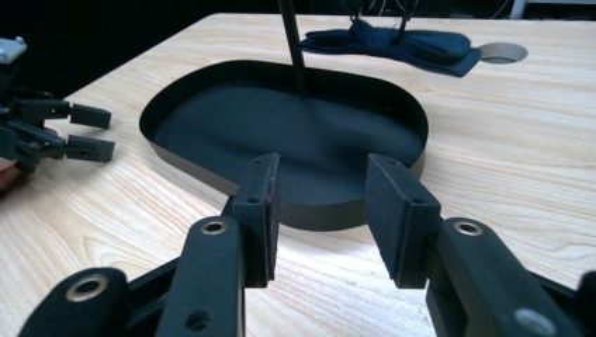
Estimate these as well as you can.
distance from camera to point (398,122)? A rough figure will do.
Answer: 27 cm
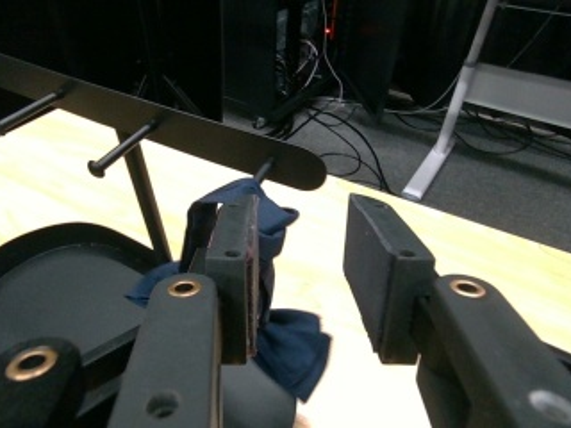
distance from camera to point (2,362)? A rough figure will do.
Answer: 5 cm
